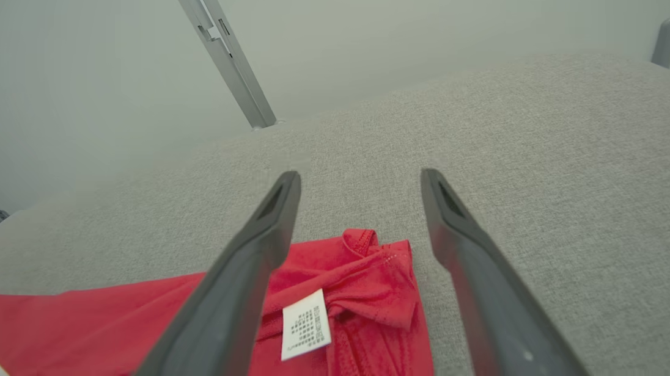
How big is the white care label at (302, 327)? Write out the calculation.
Actual span ≈ 2.8 cm
Edges: (297, 301), (307, 351)
Span in pixels = √((307 − 297)² + (351 − 301)²) = 51 px
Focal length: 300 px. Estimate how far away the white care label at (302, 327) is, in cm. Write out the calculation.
Distance from the camera = focal length × actual span / span in pixels = 300 × 2.8 / 51 = 16.5 cm
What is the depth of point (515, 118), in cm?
29.9
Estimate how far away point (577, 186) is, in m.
0.216
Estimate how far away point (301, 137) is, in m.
0.393
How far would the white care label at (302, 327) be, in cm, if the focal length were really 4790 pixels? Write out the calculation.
Distance from the camera = focal length × actual span / span in pixels = 4790 × 2.8 / 51 = 263.0 cm
